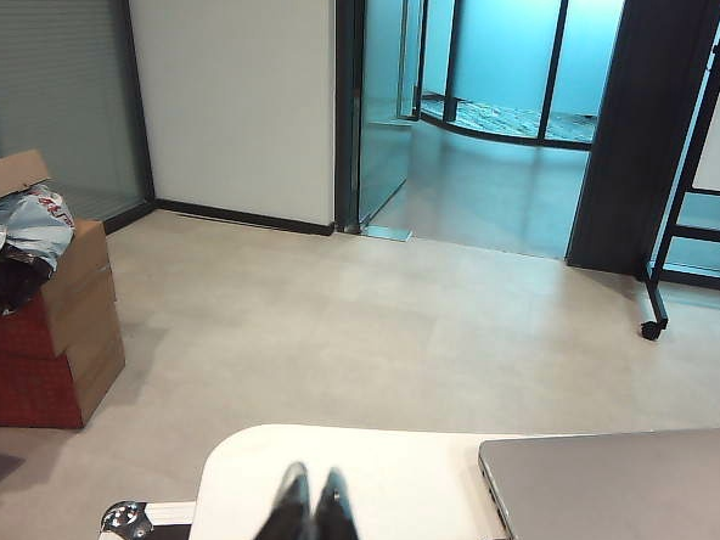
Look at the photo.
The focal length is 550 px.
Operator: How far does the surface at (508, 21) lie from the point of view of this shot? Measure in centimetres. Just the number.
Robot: 263.9
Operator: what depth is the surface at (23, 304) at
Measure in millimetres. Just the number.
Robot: 1233
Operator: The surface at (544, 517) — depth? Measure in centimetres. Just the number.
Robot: 35.9
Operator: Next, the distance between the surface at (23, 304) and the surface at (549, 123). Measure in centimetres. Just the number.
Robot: 238.1
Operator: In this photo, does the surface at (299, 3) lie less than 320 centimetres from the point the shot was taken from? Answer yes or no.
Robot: yes
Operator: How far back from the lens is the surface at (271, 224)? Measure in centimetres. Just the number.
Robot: 271.8
